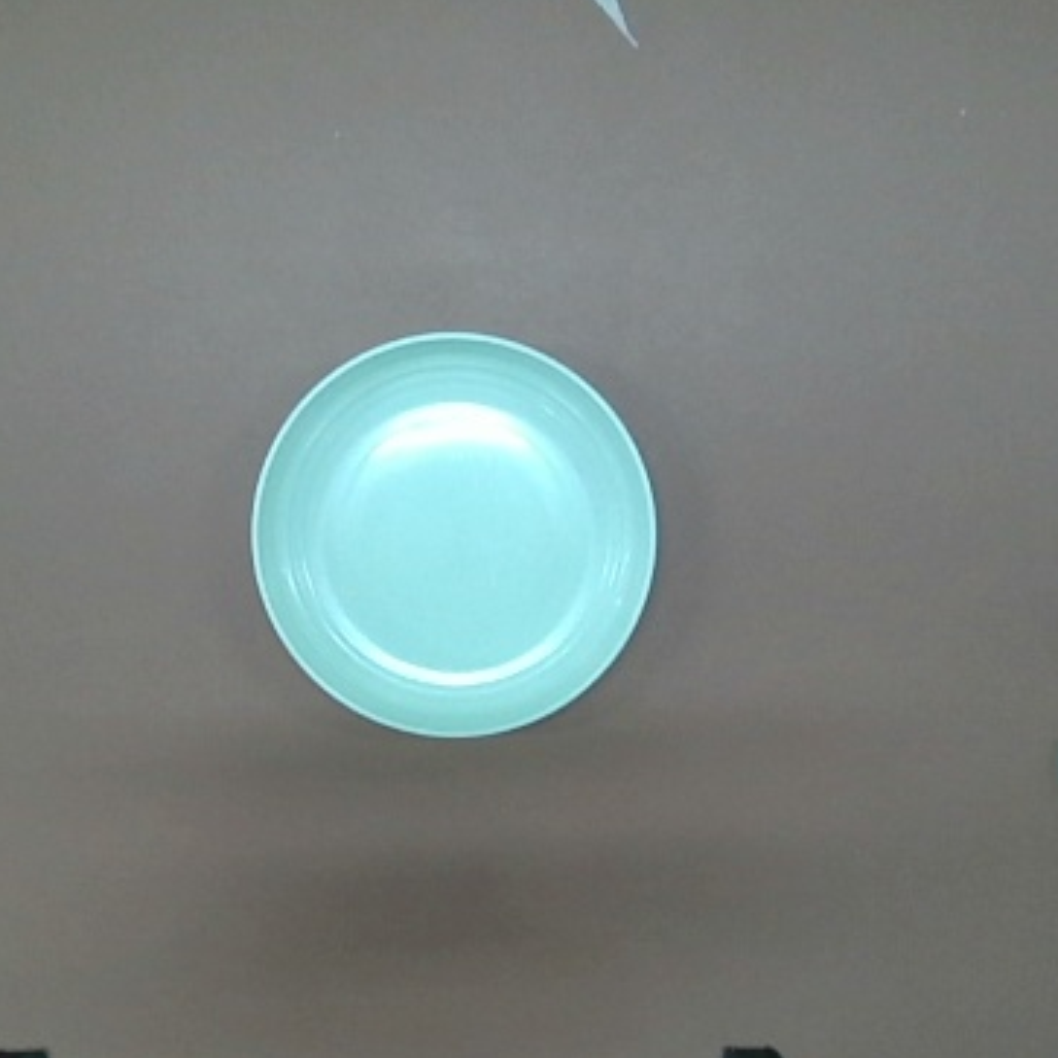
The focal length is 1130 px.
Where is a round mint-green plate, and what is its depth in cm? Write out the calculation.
Position in the image: (456, 529)
Opposite edges: (454, 333), (454, 735)
Size in the image = 735 - 333 = 402 px
Real size ~ 19.6 cm
Distance from the camera = focal length * real size / size in the image = 1130 * 19.6 / 402 = 55.1 cm
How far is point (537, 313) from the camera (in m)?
0.558
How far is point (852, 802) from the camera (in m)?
0.591
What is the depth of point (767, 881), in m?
0.598
